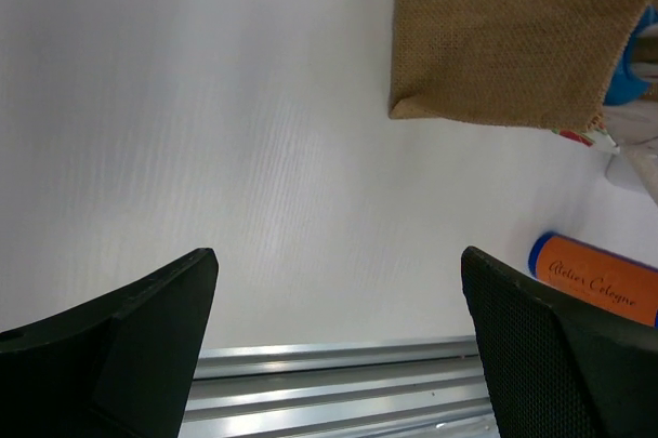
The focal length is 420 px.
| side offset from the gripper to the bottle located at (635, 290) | right 10.3 in |
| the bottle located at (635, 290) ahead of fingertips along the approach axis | 3.9 in |
